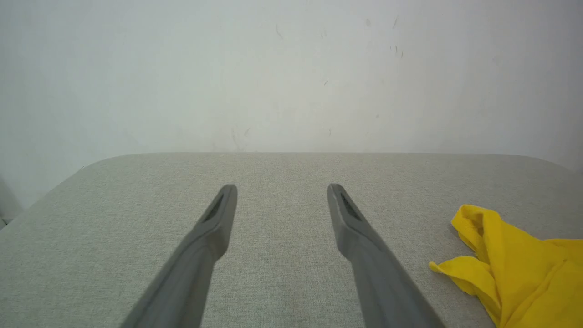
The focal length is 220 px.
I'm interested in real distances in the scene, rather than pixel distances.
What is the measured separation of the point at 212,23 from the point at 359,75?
0.36 meters

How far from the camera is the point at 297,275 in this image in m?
0.21

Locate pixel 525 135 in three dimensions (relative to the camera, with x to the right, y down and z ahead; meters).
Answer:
(0.735, -0.071, 0.671)

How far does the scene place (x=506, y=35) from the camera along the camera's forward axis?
1.758ft

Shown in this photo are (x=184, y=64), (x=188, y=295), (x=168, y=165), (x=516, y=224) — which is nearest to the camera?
(x=188, y=295)

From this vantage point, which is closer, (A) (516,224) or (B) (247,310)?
(B) (247,310)

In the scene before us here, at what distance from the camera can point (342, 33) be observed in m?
0.52

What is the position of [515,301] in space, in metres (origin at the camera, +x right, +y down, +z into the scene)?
(0.182, 0.117, 0.170)

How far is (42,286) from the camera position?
0.20m

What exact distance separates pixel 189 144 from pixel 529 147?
1.05m

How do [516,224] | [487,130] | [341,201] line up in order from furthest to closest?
[487,130] → [516,224] → [341,201]

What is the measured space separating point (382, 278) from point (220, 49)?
0.56m

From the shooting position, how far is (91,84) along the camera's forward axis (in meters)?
0.53

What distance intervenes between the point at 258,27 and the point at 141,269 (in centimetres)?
49.5

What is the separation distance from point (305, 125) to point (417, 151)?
352 mm

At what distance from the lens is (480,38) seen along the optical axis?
0.54 meters

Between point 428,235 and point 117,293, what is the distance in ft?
1.05

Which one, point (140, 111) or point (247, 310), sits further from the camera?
point (140, 111)

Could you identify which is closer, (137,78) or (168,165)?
(168,165)

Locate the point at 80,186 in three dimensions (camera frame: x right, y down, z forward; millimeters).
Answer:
(-344, 47, 360)

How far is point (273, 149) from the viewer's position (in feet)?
2.09

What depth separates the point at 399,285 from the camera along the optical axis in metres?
0.06

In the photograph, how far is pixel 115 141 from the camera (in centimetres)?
59.9
